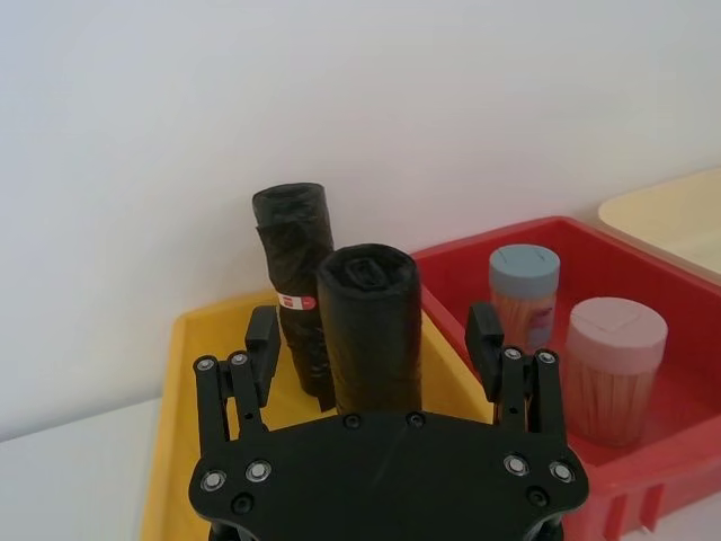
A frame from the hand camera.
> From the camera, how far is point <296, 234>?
11 in
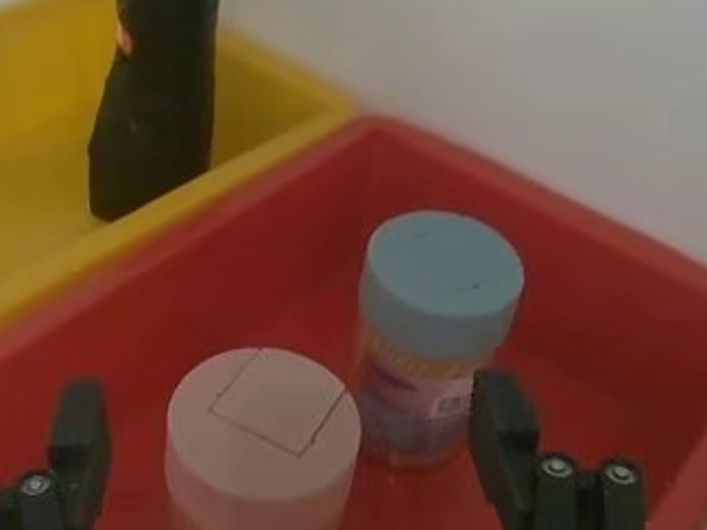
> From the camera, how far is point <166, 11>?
13 in
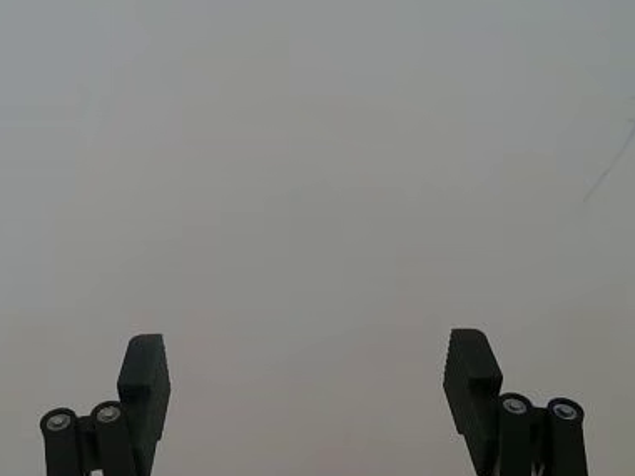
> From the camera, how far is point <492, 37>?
18 in
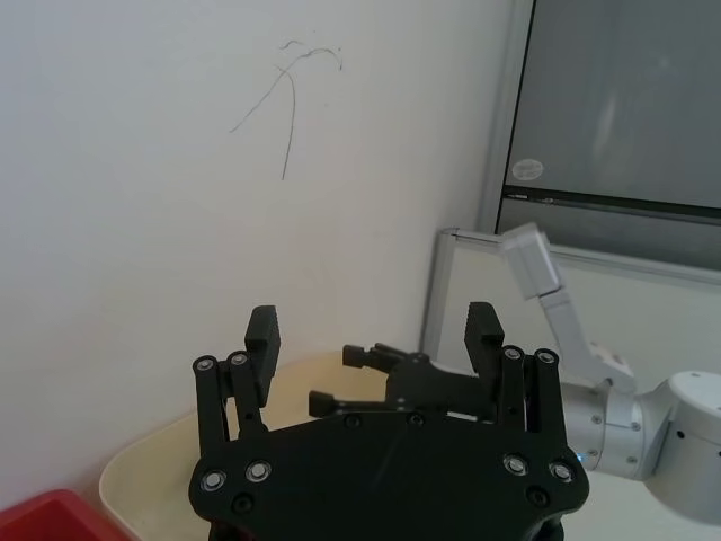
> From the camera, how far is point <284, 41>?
16 in
